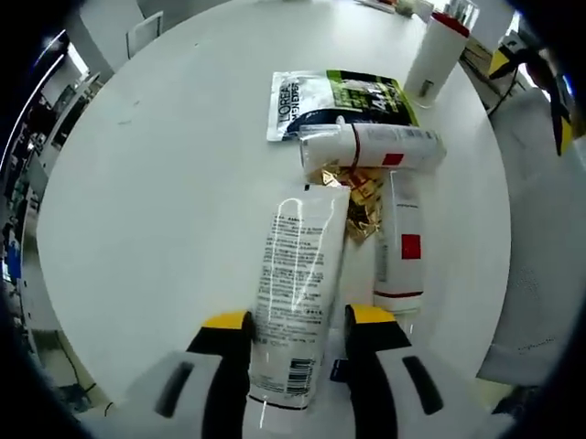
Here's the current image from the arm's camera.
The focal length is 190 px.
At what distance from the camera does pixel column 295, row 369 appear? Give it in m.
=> 0.087 m
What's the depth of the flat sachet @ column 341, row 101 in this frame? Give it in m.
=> 0.164 m
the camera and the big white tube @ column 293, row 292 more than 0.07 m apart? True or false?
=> true
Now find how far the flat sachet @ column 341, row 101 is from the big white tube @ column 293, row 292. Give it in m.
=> 0.175 m
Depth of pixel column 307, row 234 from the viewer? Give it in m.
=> 0.119 m
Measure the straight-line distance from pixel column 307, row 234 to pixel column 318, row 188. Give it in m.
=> 0.035 m
